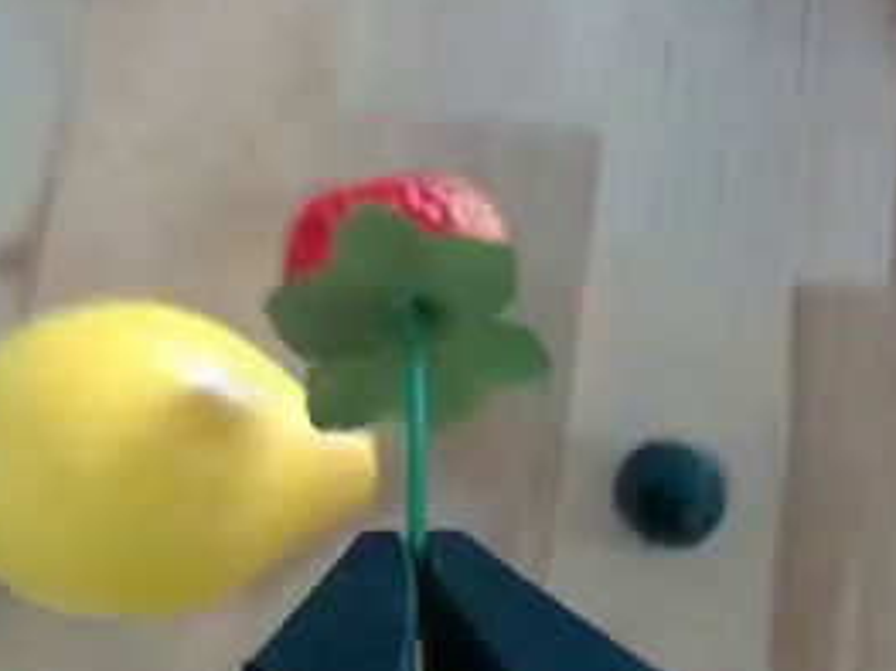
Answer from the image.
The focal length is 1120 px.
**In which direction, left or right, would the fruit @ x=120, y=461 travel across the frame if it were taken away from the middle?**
left

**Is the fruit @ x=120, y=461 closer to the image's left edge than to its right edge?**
yes

